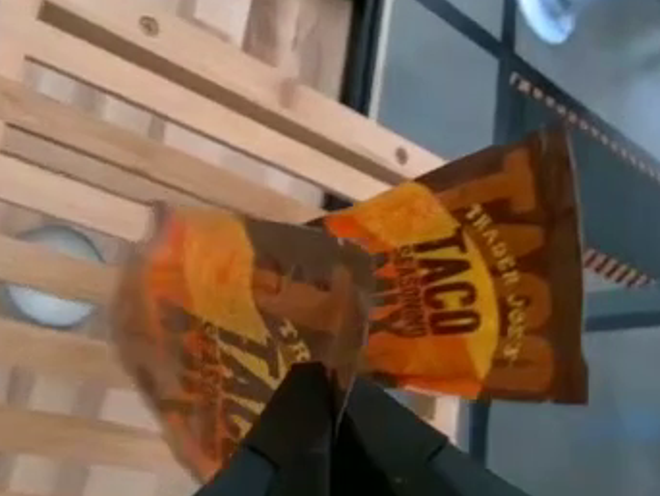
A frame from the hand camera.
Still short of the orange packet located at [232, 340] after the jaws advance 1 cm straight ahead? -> yes
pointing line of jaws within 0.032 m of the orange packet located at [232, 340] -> yes
